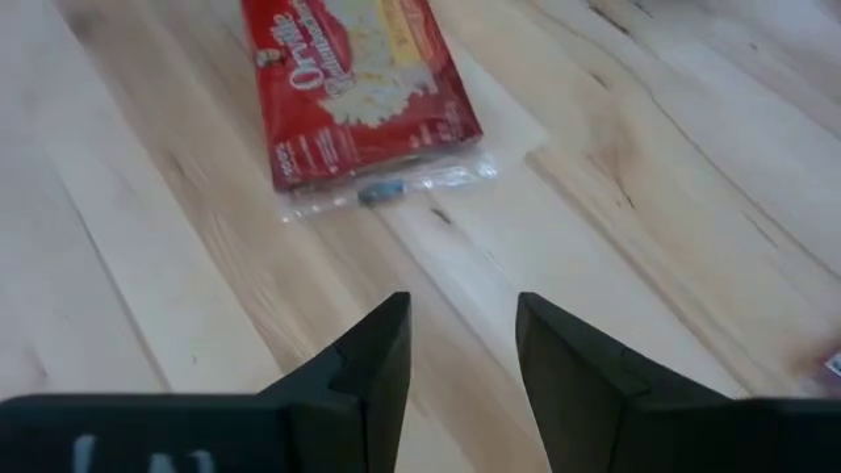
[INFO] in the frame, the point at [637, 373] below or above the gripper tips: below
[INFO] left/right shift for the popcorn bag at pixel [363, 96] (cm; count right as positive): -4.3
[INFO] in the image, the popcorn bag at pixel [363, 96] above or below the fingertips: above
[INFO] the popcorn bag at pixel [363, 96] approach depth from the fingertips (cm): 13.0
